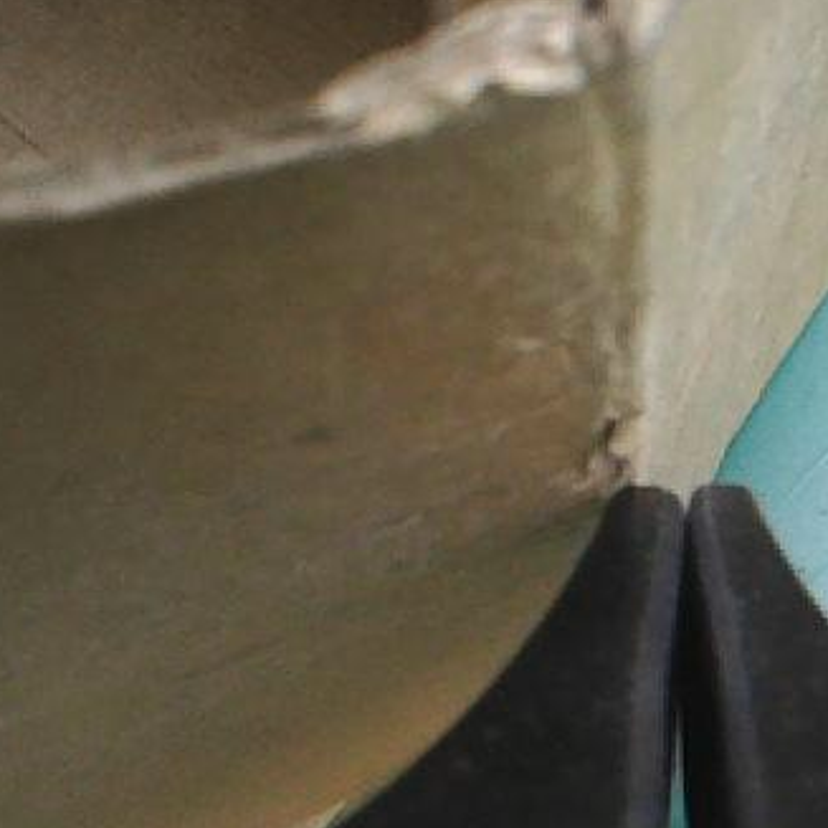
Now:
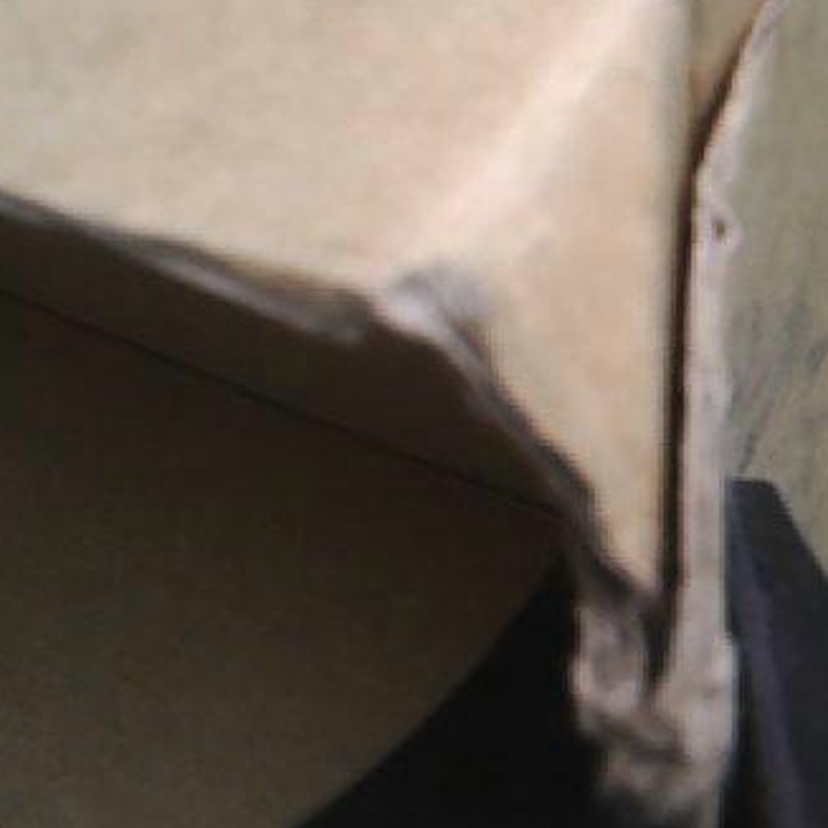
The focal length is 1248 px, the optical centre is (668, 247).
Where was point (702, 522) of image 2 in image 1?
moved
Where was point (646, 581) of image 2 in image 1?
moved
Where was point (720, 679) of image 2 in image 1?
moved
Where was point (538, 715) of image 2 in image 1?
on the gripper
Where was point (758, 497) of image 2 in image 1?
on the gripper
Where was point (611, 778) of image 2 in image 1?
on the gripper
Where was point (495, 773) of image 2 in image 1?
on the gripper
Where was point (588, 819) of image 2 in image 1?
on the gripper
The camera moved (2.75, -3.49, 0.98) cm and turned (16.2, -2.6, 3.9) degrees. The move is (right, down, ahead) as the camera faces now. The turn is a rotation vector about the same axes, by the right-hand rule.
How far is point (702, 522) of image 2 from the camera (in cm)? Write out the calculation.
Match in image 1: it moved, so can't triangulate
Estimated depth: about 9.5 cm
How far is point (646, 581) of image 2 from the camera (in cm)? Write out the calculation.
Match in image 1: it moved, so can't triangulate
Estimated depth: about 9.0 cm
